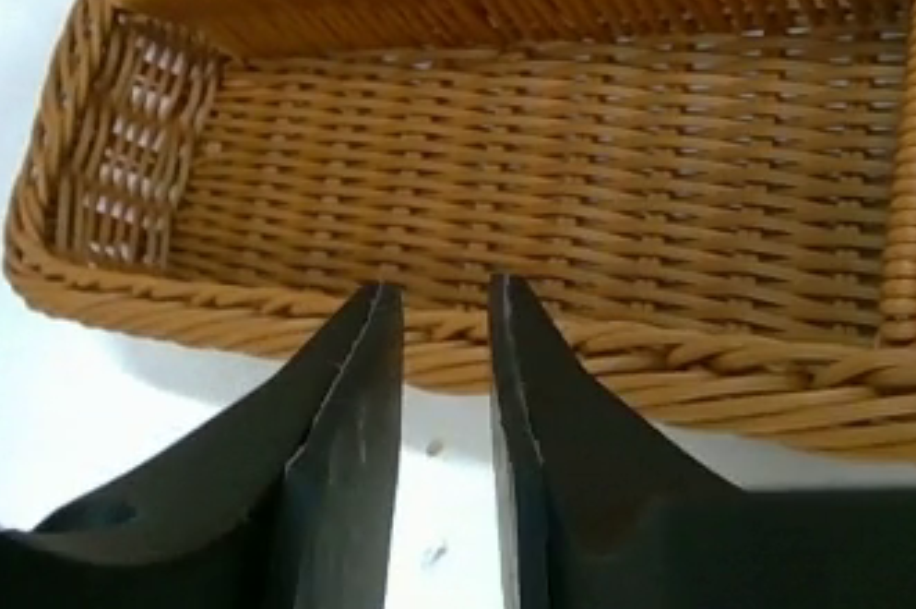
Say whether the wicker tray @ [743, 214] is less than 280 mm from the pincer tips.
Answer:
Yes
